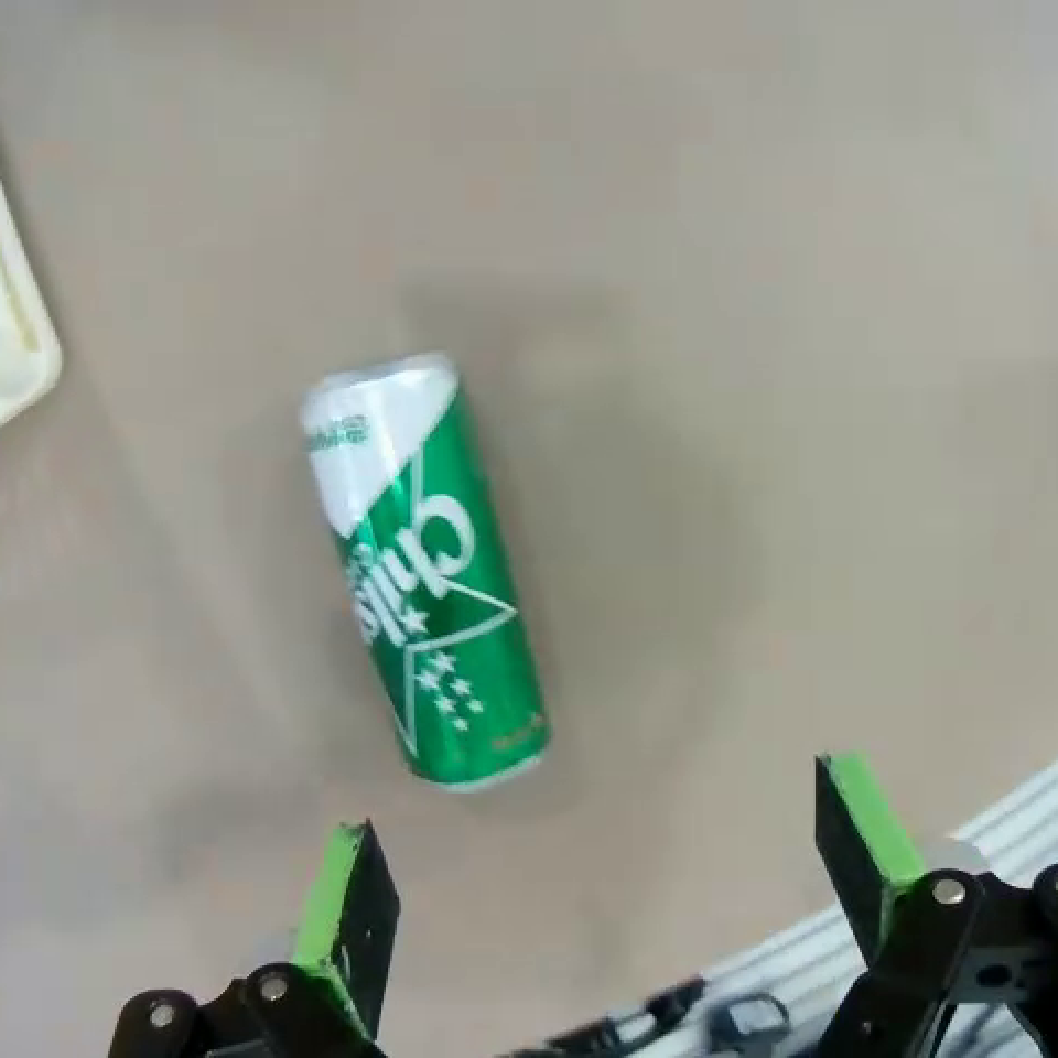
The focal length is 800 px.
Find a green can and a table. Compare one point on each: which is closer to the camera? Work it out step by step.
Green can: at (422, 571), depth ≈ 22.6 cm
Table: at (860, 397), depth ≈ 28.8 cm
Depths: 22.6 < 28.8
Closer to the camera: green can
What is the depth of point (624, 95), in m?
0.251
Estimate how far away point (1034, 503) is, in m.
0.314
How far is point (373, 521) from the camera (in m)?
0.222
